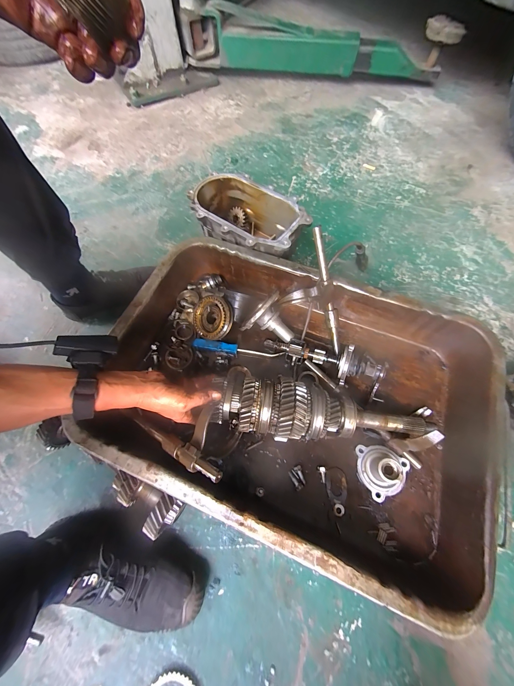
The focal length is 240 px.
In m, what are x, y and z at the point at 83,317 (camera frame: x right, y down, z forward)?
(-0.375, -0.056, 0.520)

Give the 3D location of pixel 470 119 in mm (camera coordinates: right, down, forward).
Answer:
(743, -776, 838)

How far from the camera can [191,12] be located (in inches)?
31.13

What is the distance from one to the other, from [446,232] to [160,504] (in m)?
0.88

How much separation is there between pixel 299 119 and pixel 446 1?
1.631 feet

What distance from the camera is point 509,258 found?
0.60 m

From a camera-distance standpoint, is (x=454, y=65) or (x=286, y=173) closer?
(x=286, y=173)

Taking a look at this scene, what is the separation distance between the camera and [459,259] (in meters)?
0.61

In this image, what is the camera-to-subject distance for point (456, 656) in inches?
13.08

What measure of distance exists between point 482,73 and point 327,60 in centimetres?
53.2

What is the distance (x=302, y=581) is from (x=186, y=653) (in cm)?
18.4

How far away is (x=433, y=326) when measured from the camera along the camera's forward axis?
456mm

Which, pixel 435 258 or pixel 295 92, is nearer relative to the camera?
pixel 435 258

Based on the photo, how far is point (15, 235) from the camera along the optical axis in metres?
0.36

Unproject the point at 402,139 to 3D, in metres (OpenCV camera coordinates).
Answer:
(0.478, -0.667, 0.793)

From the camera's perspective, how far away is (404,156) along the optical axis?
2.529 ft

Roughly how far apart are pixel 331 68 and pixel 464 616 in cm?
144.3

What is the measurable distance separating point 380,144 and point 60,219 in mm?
947

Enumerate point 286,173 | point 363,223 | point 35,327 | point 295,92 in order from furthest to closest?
point 295,92 → point 286,173 → point 363,223 → point 35,327

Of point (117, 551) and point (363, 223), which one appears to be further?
point (363, 223)

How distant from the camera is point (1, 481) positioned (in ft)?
1.40

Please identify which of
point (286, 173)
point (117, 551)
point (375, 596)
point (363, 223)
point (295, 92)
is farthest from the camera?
point (295, 92)

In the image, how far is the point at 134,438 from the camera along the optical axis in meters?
0.38
